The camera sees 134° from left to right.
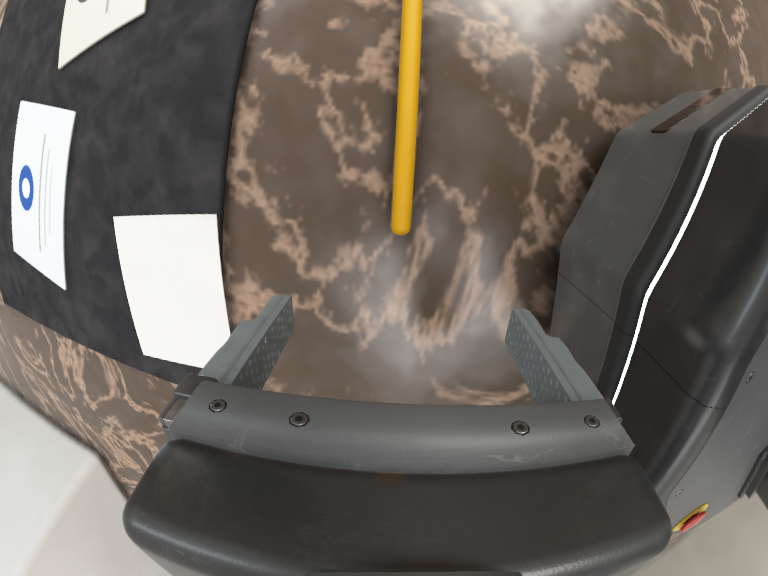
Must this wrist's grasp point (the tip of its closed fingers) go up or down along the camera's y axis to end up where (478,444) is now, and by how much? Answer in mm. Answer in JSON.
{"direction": "down", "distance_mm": 17}

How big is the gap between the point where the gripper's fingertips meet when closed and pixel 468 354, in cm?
26.4

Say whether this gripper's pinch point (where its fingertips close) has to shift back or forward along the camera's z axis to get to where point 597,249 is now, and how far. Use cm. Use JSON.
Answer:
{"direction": "forward", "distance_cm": 7.7}

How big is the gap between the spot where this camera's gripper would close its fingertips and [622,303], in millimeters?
170

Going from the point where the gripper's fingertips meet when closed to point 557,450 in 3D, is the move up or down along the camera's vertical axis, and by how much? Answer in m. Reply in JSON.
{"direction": "down", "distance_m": 0.020}

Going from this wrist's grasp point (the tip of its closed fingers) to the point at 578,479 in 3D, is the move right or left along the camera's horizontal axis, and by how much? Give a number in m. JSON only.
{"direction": "right", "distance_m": 0.030}

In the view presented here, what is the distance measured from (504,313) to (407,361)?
0.441 feet

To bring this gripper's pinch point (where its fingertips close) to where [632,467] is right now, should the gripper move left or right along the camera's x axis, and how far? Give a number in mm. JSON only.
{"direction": "right", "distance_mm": 46}

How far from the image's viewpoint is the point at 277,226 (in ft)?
1.133

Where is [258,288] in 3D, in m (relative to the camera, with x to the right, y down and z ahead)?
(-0.151, 0.001, 0.376)

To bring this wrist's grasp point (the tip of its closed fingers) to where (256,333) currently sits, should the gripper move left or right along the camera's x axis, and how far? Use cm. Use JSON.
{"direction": "left", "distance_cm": 6.0}

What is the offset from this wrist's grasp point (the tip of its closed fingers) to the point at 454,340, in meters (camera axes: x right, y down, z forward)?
(0.077, 0.048, 0.228)

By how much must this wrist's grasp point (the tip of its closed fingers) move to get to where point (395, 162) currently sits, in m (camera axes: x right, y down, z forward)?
(0.002, -0.136, 0.136)

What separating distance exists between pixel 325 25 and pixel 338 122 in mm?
113

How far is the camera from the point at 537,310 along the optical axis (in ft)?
1.217

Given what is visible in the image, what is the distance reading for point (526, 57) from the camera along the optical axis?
26.1cm

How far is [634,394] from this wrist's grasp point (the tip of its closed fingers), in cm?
18.4

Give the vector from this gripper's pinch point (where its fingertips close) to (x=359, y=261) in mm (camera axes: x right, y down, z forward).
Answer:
(-36, -45, 195)

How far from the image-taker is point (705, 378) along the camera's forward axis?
4.48 inches

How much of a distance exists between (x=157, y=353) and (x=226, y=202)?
268 millimetres
